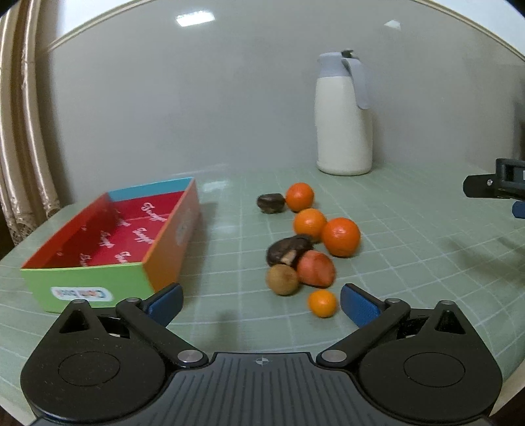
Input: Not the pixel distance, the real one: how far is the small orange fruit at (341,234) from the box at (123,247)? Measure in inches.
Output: Looks like 11 in.
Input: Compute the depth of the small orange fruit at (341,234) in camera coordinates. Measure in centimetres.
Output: It's about 23 cm away.
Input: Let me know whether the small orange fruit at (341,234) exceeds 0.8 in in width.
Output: Yes.
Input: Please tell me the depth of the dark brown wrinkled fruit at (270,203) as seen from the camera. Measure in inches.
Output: About 13 in from the camera.
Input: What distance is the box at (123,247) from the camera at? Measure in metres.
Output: The box at (123,247) sits about 0.29 m away.
